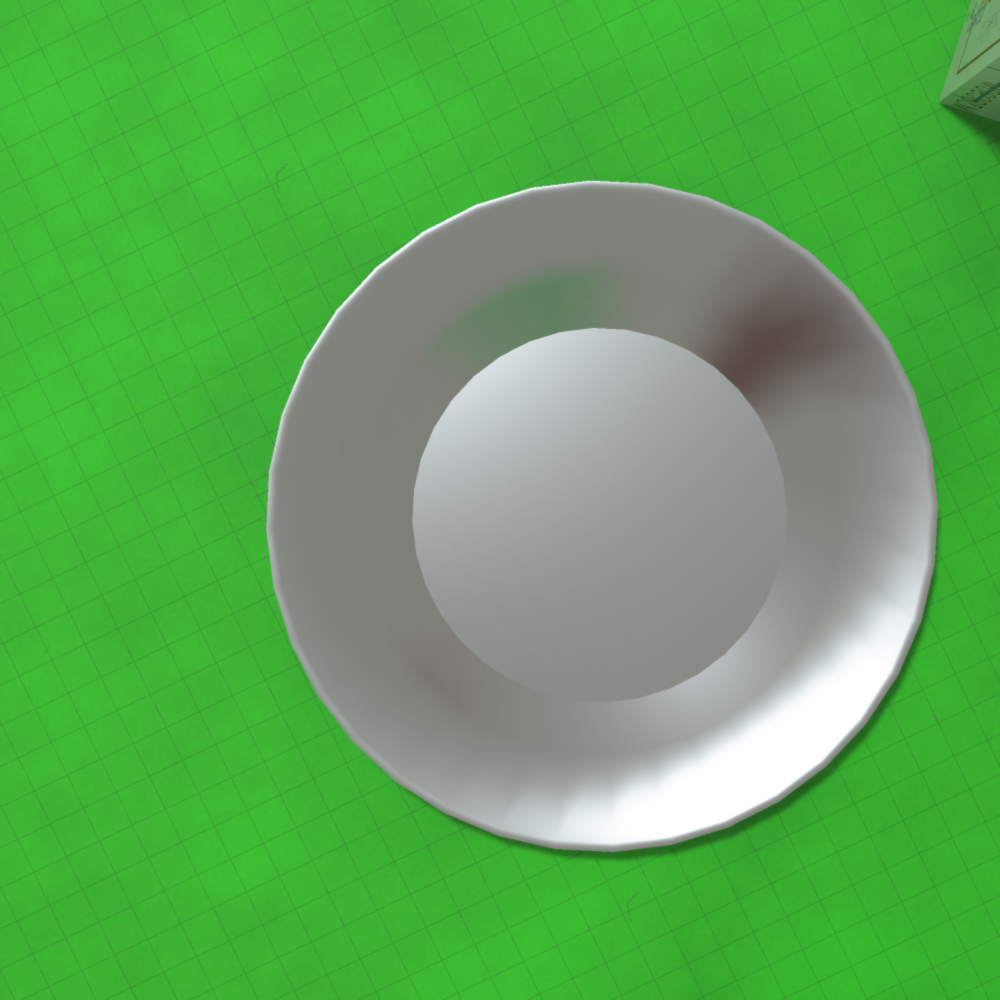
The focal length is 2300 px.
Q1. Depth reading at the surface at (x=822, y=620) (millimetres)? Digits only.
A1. 738

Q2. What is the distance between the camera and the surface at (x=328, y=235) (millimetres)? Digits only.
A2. 746

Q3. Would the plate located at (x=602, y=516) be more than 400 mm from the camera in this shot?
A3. yes

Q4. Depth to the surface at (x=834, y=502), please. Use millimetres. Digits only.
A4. 738

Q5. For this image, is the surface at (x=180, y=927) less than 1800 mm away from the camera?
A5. yes

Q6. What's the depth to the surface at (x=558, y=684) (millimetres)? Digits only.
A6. 746

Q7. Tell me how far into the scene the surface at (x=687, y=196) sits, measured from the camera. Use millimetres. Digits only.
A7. 723

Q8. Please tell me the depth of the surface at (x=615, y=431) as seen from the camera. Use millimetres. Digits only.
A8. 743

